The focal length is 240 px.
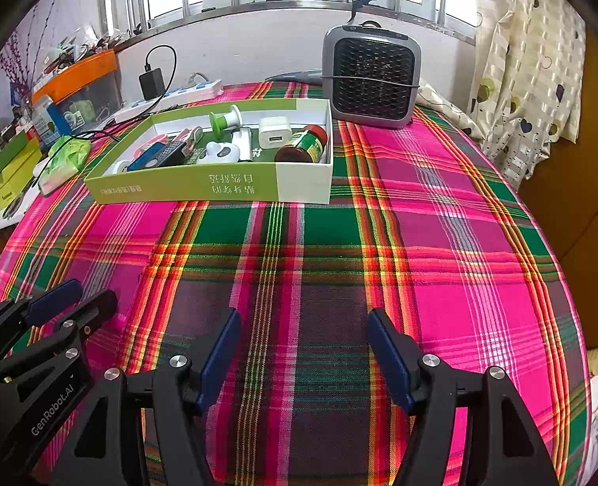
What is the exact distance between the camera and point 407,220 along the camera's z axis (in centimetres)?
16.5

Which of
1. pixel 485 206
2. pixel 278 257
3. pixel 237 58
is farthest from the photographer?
pixel 237 58

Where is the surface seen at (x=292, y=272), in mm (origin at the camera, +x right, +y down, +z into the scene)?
(-4, 17, 139)

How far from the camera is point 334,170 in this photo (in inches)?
8.08

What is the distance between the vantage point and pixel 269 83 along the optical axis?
42.9cm

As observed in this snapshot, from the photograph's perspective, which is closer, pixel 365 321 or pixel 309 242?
pixel 365 321

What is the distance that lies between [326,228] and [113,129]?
502 mm

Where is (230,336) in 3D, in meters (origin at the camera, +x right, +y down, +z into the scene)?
(-0.029, 0.039, 0.094)

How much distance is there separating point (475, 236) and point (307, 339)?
15.2 centimetres

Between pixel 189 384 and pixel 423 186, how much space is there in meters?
0.219

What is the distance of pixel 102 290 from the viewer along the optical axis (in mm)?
110

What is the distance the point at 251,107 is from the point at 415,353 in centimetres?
28.3

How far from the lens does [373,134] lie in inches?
10.11

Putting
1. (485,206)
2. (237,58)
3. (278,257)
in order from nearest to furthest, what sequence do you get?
(278,257) → (485,206) → (237,58)

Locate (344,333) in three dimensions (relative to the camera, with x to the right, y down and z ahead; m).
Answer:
(0.023, 0.046, 0.116)

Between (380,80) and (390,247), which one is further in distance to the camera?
(380,80)

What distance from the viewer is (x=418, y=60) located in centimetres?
19.4

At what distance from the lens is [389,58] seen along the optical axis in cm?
19.7

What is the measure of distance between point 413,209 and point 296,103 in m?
0.176

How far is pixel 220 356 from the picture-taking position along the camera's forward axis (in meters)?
0.080

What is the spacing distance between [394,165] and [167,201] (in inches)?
8.24

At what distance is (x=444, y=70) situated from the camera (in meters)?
0.469
